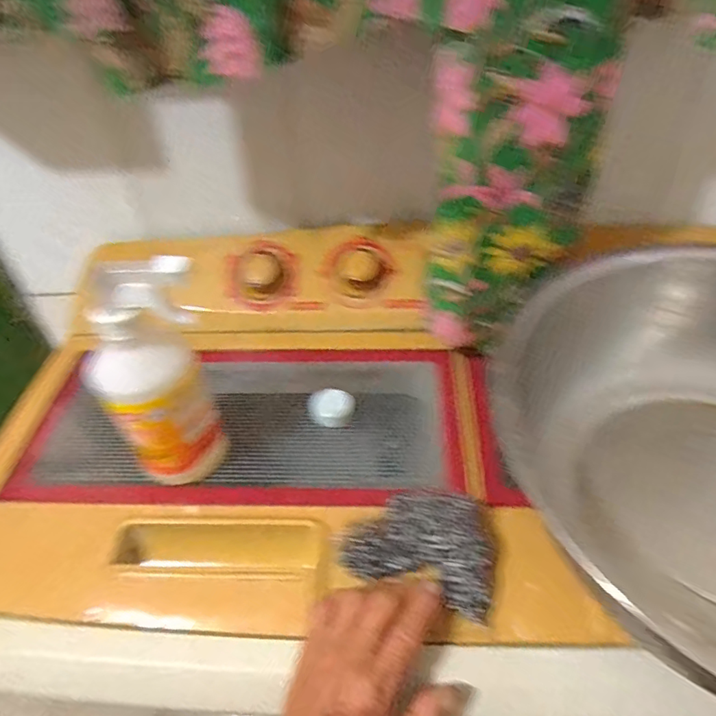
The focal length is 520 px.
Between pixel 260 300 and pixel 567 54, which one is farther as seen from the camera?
pixel 260 300

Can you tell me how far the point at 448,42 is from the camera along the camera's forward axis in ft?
1.165

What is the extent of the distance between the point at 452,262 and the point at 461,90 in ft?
0.446

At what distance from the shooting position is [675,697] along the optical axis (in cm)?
34.8

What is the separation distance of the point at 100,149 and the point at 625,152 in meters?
0.572

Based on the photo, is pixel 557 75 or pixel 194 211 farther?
pixel 194 211

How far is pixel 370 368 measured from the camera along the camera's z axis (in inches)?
22.59

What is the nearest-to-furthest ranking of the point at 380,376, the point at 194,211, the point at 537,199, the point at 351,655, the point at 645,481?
the point at 351,655
the point at 537,199
the point at 645,481
the point at 380,376
the point at 194,211

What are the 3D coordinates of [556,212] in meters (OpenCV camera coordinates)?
(0.161, -0.118, 0.425)

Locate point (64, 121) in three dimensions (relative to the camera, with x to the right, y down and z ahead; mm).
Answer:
(-309, -250, 553)

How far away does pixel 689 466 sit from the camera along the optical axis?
0.468 meters

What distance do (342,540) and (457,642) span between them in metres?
0.105

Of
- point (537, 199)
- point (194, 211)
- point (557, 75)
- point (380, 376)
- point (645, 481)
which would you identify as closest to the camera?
point (557, 75)

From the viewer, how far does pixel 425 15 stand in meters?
0.358

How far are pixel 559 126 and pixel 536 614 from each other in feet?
1.152

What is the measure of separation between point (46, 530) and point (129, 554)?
0.072 metres

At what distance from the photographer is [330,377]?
1.876 ft

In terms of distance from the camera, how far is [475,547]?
374 mm

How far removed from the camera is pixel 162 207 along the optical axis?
0.679m

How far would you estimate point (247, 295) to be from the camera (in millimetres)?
582

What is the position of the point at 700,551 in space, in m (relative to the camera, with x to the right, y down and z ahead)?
(0.280, 0.158, 0.428)

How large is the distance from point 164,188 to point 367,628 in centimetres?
56.4

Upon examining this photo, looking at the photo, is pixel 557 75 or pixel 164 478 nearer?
pixel 557 75
